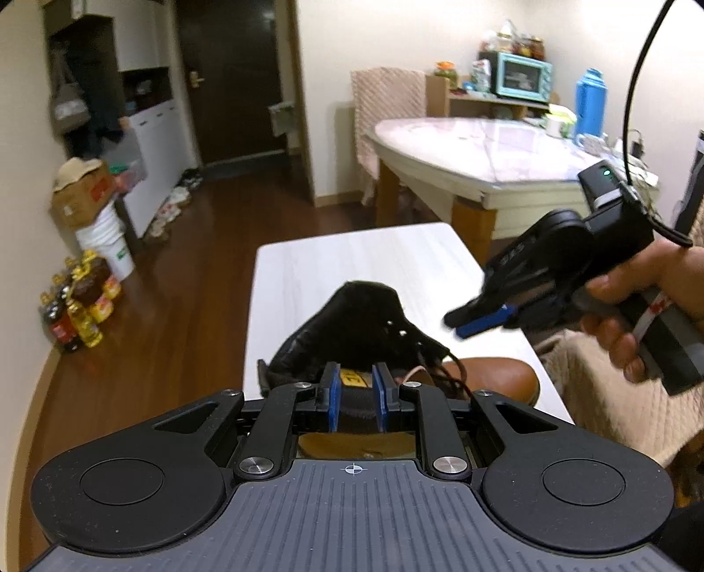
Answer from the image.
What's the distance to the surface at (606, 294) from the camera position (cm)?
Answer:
15.7 cm
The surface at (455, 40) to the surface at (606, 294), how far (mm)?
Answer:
2310 mm
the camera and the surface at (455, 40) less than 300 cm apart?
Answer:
Yes
